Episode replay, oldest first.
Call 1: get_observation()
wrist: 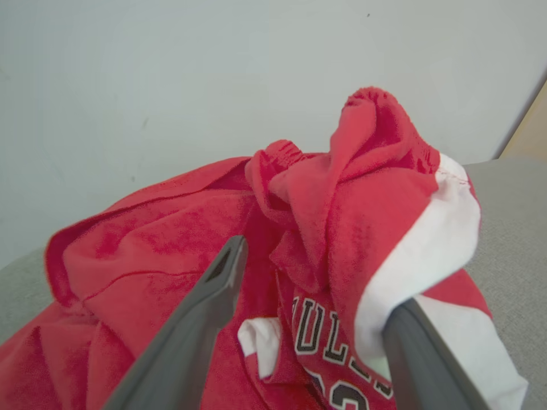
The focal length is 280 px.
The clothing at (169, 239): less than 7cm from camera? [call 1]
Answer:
no
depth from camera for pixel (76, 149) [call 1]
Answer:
40.7cm
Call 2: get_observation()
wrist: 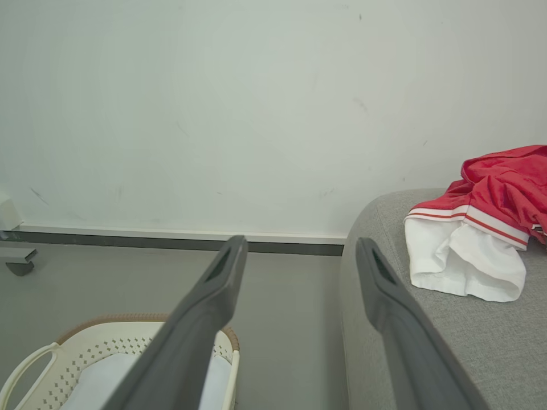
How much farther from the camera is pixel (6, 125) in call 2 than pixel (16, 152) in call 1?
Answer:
39.3cm
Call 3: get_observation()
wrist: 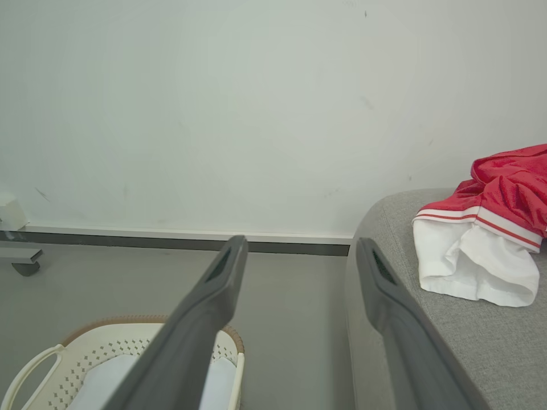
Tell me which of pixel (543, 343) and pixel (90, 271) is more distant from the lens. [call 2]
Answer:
pixel (90, 271)
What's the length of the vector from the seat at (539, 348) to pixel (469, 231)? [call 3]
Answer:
12.0cm
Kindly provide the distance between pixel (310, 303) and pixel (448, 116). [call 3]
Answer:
53.8cm
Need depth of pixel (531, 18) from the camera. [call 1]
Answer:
55.1cm
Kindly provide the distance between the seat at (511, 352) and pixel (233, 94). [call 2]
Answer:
65.2cm
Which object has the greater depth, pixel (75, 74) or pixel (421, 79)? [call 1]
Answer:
pixel (421, 79)
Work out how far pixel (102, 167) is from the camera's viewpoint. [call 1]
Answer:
43.3cm
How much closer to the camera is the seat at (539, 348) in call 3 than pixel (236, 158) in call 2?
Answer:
54.8cm
